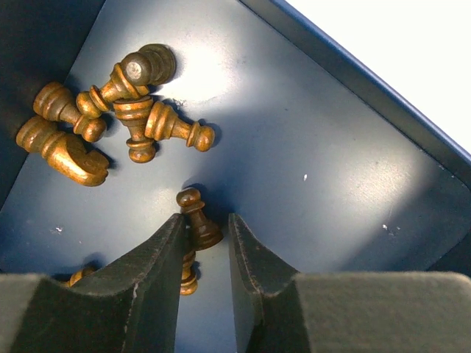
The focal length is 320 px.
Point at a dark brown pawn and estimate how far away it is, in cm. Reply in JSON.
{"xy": [206, 235], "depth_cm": 14.5}
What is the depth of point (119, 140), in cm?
14.5
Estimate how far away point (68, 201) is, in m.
0.159
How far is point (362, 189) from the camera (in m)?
0.141
